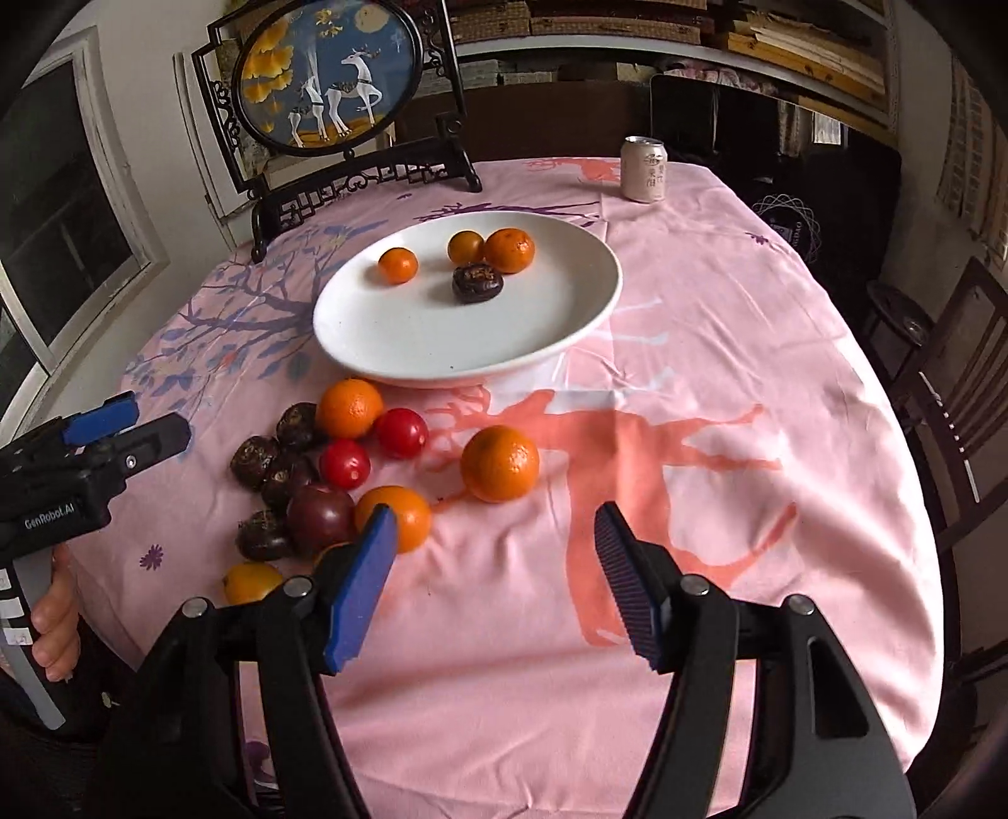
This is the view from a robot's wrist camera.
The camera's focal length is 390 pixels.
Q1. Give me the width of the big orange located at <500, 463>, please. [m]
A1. 0.040 m

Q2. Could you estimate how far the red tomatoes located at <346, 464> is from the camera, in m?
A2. 0.206 m

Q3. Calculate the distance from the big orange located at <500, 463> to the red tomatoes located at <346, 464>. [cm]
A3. 9.0 cm

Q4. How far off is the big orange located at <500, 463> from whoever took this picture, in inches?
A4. 7.2 in

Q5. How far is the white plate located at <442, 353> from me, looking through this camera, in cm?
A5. 27.9 cm

